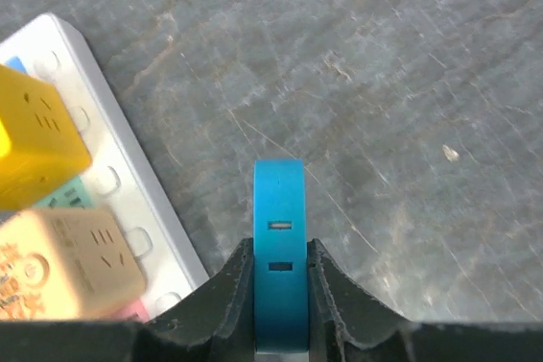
Q1. Longest visible extent of the slim blue plastic plug? Report lengths in mm.
A1. 59 millimeters

Q2. Which one is closer up, the slim blue plastic plug or the white power strip?
A2. the slim blue plastic plug

Q3. What distance is there between the slim blue plastic plug seen at (279, 199) and the marbled grey mat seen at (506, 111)? Report lengths in mm.
A3. 177 millimeters

Q4. how wide would u say the slim blue plastic plug is
Report lengths in mm.
A4. 16 millimeters

Q5. What's the range from the camera to the marbled grey mat? Report lengths in mm.
A5. 238 millimeters

